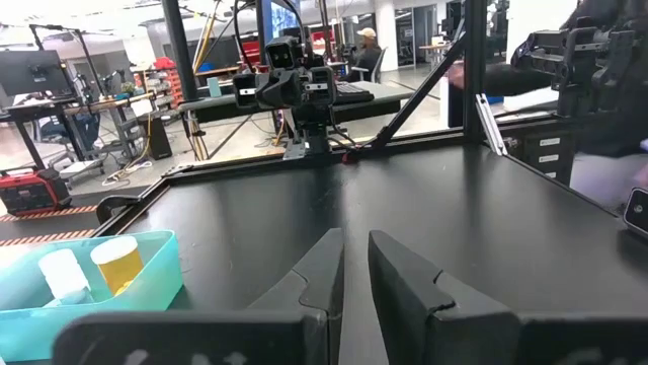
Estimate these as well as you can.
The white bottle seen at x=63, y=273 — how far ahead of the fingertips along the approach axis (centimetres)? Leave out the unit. 21.9
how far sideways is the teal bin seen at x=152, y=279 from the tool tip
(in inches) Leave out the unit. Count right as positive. -7.6
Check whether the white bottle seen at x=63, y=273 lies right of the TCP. no
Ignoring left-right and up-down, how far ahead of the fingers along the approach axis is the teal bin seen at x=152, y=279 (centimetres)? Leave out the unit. 18.9
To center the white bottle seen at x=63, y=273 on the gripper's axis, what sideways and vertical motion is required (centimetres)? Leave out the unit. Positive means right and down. -31.5, 16.7
